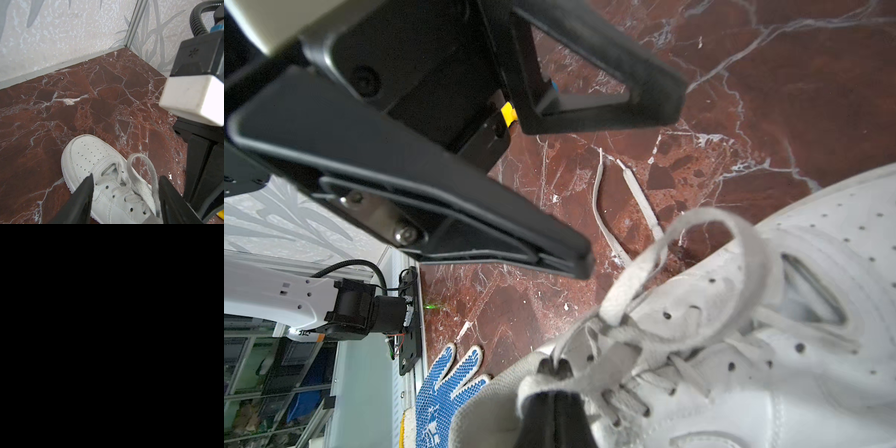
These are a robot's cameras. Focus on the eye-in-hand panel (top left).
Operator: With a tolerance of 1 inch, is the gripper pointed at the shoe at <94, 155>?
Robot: No
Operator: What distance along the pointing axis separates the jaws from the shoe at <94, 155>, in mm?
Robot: 85
